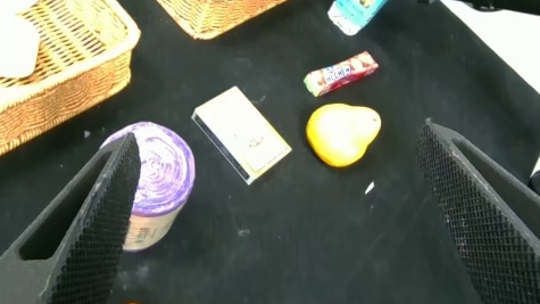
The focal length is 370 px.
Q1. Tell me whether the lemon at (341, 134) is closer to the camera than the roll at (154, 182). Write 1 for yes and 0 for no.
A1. 0

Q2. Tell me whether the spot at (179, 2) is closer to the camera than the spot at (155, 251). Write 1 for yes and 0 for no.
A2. 0

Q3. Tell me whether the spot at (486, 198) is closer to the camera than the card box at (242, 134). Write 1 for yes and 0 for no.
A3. 1

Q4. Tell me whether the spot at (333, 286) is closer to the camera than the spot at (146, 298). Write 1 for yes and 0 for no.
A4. 0

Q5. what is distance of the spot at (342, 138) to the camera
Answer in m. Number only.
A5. 0.405

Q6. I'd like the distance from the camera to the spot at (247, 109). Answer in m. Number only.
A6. 0.402

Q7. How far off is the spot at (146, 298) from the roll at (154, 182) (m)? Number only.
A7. 0.125

